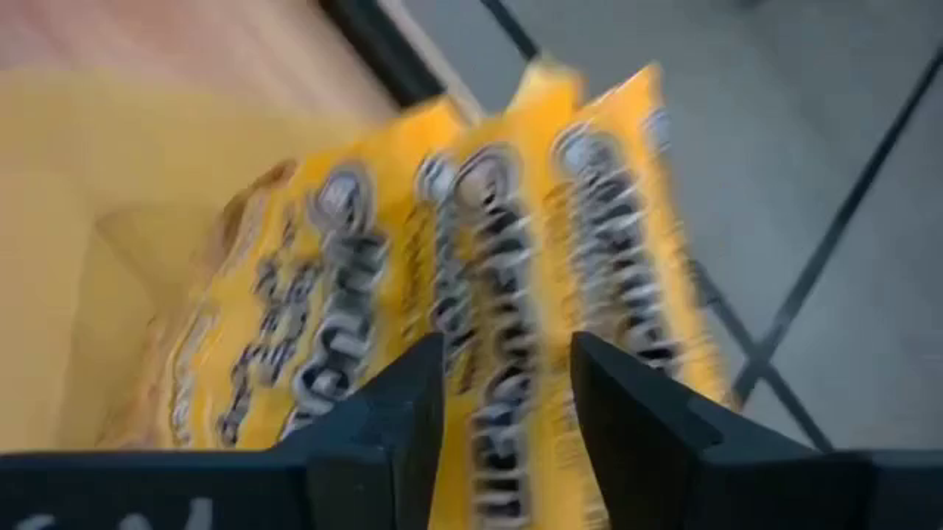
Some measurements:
How far in front of the end effector tip, along its axis, is the yellow-orange packet seen at (509, 331)? Give it in m.
0.006 meters

Where is the yellow-orange packet seen at (509, 331) vertically relative to where my hand is pointing, in the wrist camera image? Give it in m.
up by 0.001 meters

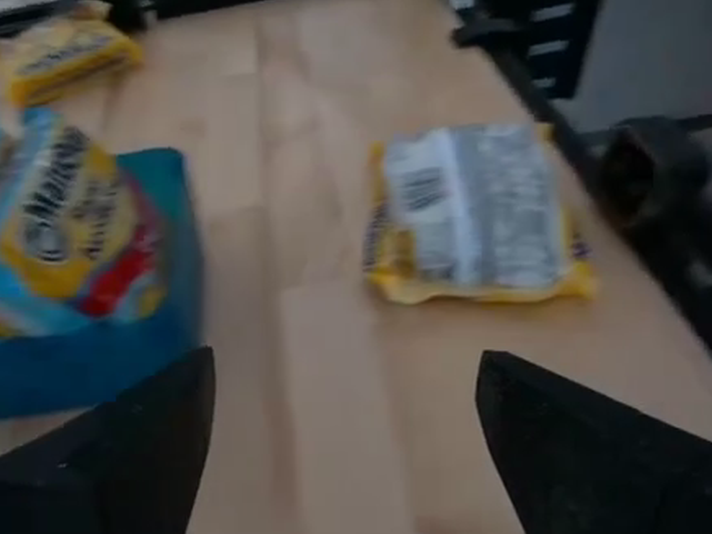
How far in front of the end effector tip, along its axis, is the yellow packet seen at (479, 214)?
A) 0.063 meters
B) 0.174 meters
C) 0.105 meters
D) 0.038 meters
B)

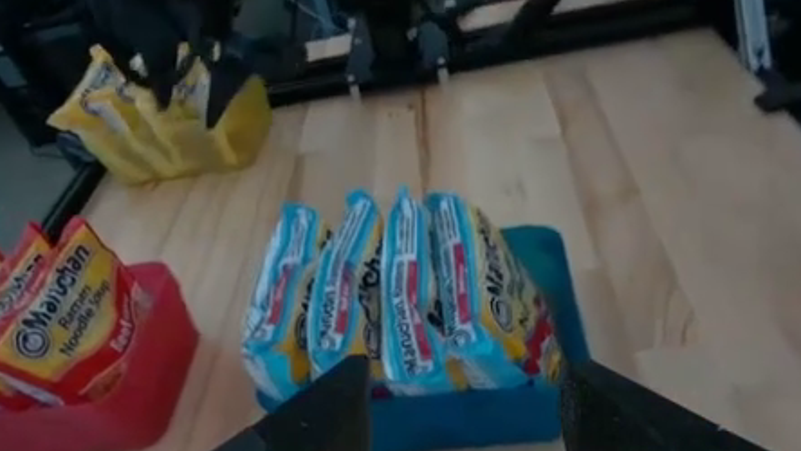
How far in front of the end effector tip, along its axis, is the red tray seen at (161, 374)?
A) 0.268 meters
B) 0.549 meters
C) 0.131 meters
A)

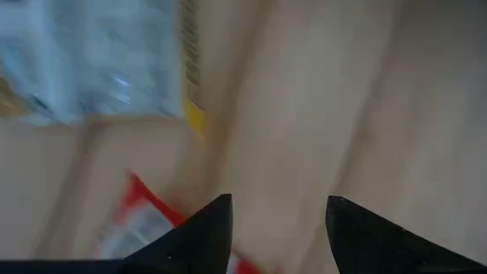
How far in front of the end effector tip, along its axis, is the red packet seen at (138, 236)?
A) 0.028 meters
B) 0.015 meters
C) 0.008 meters
D) 0.050 meters
D)

